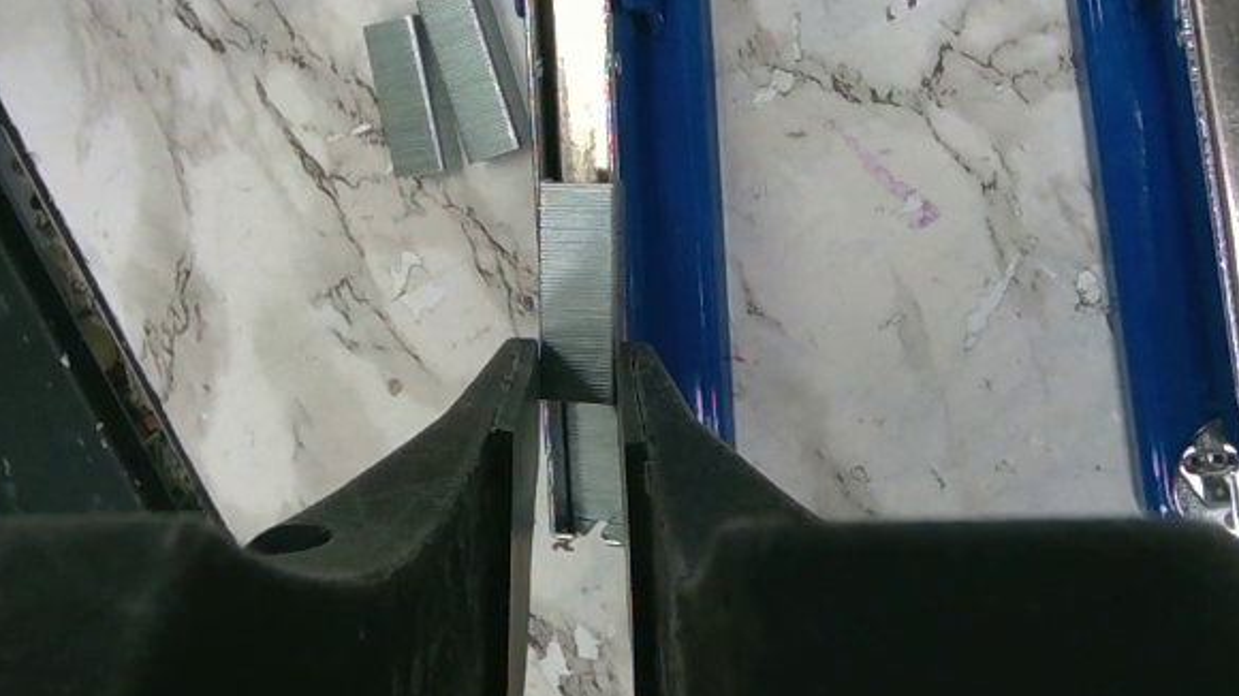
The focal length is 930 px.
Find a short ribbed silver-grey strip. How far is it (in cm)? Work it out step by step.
Location: (458, 13)
Endpoints: (442, 81), (509, 59)
Size in the image = sqrt((509 - 442)^2 + (81 - 59)^2) = 71 px
Actual size ≈ 1.5 cm
Depth = focal length * actual size / size in the image = 930 * 1.5 / 71 = 19.6 cm
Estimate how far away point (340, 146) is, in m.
0.209
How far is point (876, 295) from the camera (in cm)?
17.7
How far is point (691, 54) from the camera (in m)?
0.171
